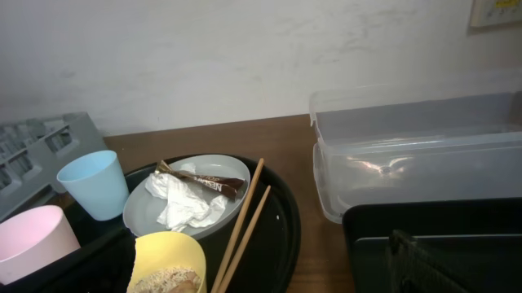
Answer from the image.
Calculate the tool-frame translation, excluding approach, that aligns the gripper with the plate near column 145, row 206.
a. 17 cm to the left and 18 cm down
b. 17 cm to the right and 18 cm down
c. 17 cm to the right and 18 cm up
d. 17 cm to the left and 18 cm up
a
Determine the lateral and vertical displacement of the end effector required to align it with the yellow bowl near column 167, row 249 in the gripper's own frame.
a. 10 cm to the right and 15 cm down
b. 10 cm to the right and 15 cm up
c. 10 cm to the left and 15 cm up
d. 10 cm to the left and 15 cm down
d
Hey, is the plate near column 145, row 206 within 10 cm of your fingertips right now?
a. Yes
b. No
b
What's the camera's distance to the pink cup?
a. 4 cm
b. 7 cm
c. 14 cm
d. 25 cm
d
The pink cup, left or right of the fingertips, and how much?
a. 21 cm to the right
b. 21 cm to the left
b
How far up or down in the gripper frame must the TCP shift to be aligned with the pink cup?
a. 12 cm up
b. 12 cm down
b
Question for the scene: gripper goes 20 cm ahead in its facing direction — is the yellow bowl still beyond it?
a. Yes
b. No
b
